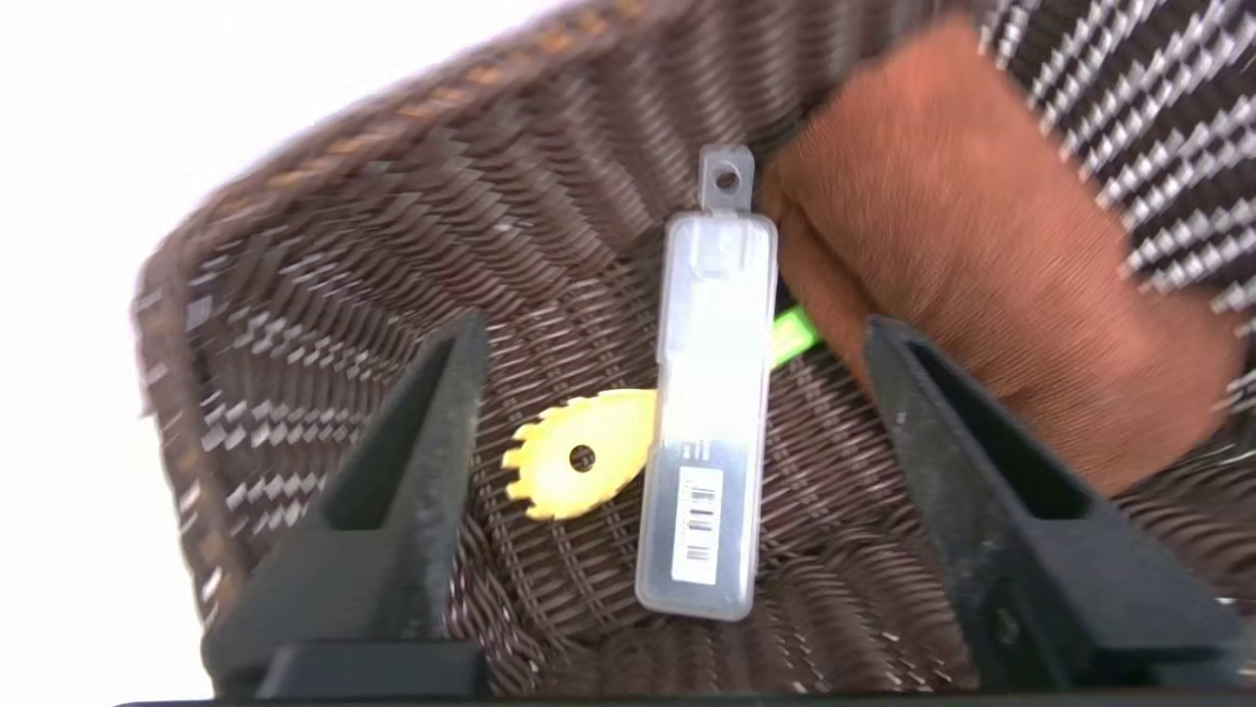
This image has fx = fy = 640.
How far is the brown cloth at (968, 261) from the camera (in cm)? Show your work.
Real span ≈ 12.5 cm
Endpoints: (829, 102), (1153, 471)
Span in pixels = √((1153 - 829)² + (471 - 102)²) = 491 px
Distance from the camera = focal length × real span / span in pixels = 640 × 12.5 / 491 = 16.3 cm
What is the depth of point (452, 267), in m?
0.222
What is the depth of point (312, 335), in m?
0.204
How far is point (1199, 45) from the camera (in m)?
0.158
